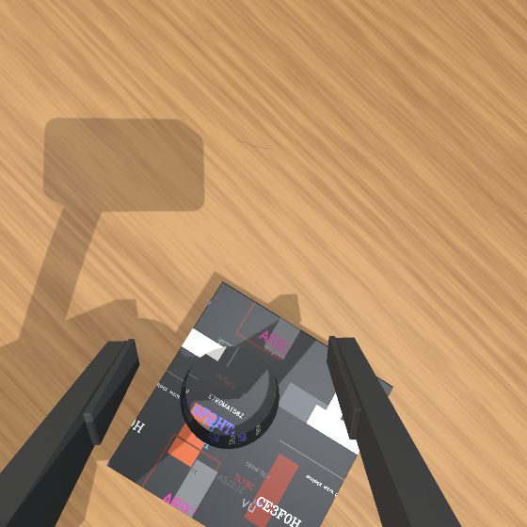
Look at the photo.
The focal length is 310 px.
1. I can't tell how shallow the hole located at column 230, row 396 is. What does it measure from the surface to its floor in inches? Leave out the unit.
0.5
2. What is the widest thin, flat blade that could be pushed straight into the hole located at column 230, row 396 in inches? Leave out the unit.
1.7
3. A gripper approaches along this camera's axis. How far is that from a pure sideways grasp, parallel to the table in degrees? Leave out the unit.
83
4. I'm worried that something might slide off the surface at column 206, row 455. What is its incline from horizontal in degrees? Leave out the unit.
0
